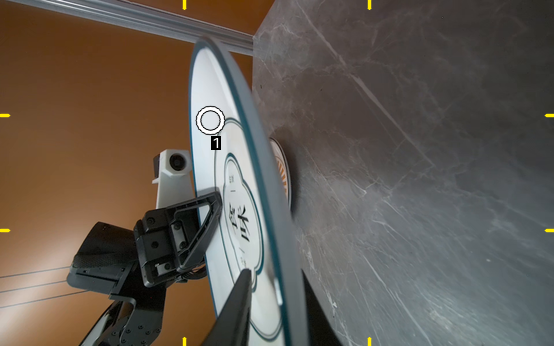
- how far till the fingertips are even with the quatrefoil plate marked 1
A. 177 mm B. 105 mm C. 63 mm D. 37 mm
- B
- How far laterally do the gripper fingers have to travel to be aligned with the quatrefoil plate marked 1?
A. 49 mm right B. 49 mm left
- B
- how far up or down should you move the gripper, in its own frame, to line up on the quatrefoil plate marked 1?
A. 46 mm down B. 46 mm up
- B
